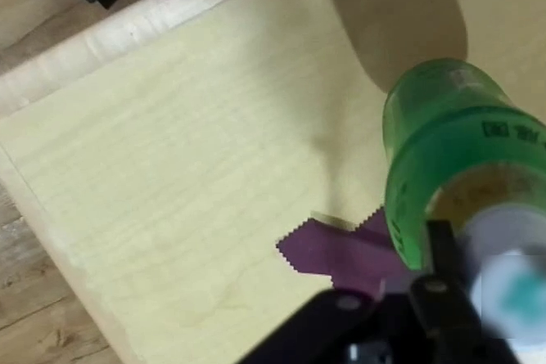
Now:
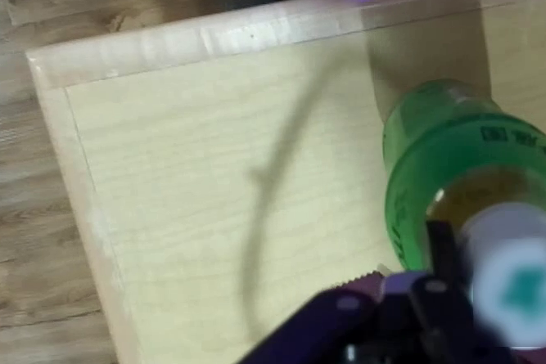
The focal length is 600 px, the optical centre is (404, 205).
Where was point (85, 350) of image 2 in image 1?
hidden
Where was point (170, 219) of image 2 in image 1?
[117, 219]
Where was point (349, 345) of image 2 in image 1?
on the gripper
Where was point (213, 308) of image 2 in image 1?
[179, 288]
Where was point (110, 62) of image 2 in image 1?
[19, 92]
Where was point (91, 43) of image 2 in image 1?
out of view
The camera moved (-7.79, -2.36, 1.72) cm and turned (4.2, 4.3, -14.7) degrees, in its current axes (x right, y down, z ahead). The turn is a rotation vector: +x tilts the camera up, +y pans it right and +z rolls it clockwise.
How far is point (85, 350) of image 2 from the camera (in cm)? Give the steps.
Same point in image 1: hidden, so can't triangulate
Depth by eye ≈ 130.9 cm
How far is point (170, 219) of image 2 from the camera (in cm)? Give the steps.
Same point in image 1: (117, 219)
Lens distortion: small
Without the rotation = (117, 219) rotated by (-4.2, -4.3, 14.7) degrees = (60, 182)
Disparity in x = 60 - 170 = -110 px
Pixels from centre = 60 - 404 = -344 px
Depth = (focal length × move right - pixels from centre × move ahead) / disparity = (600 × (-7.79) - (-344) × 1.72) / (-110) = (-4674 - (-591.68)) / (-110) = -4082.32 / (-110) = 37.1 cm
